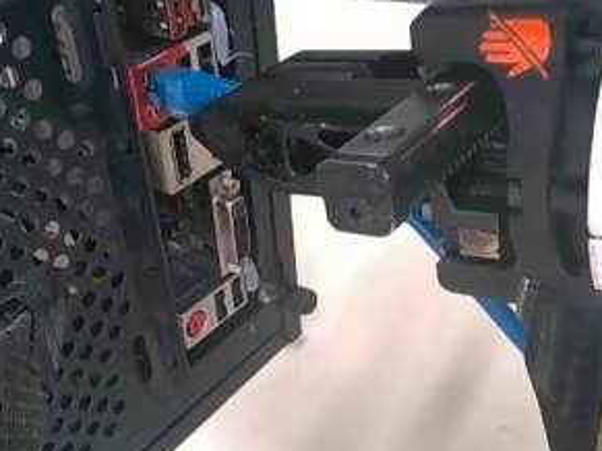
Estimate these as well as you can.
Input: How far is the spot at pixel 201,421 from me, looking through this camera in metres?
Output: 0.283 m.
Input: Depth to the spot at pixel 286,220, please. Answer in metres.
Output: 0.290 m.
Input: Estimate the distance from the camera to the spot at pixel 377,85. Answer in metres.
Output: 0.171 m.
